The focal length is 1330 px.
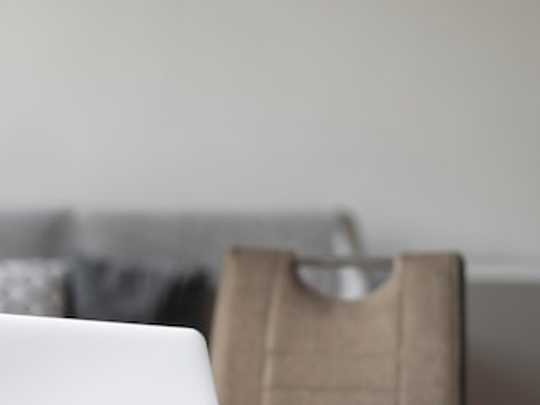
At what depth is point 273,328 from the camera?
7.07ft

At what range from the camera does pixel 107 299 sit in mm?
3692

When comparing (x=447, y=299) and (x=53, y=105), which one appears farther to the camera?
(x=53, y=105)

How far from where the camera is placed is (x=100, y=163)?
13.8 ft

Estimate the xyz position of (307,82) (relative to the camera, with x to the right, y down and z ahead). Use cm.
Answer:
(12, -38, 421)

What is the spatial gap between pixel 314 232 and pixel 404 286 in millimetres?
1827

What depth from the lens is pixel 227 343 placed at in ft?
7.05

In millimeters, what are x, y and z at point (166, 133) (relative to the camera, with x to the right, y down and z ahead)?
(-323, -216, 4196)

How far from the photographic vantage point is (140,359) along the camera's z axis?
125 centimetres

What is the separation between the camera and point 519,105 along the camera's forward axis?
4.21 meters

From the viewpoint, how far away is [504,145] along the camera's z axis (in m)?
4.21

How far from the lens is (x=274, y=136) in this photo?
4212 mm

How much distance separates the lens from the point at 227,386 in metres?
2.13

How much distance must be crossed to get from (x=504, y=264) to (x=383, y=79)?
2.32 feet

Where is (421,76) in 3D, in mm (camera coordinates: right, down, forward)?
(478, -400, 4205)

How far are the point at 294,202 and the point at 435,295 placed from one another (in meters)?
2.11

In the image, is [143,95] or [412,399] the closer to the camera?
[412,399]

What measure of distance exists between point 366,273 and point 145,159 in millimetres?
893

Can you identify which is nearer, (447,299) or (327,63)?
(447,299)

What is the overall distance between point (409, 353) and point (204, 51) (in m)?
2.25

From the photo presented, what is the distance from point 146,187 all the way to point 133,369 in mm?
2961
